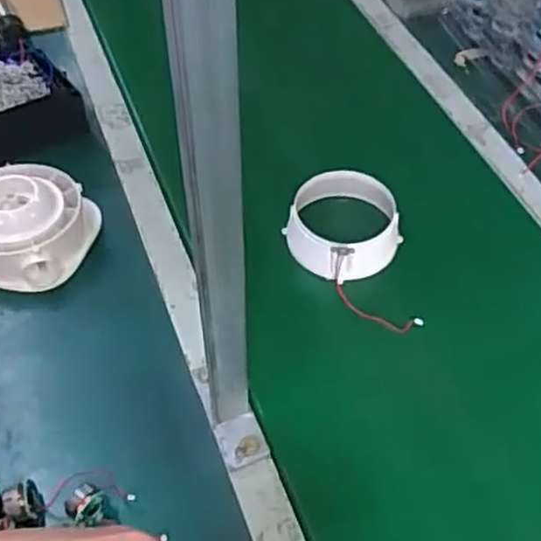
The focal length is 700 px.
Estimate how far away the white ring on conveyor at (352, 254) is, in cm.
79.0
